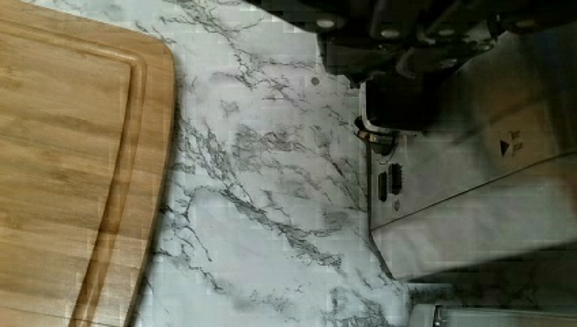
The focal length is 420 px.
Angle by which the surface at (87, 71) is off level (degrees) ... 1
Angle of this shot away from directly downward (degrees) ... 21
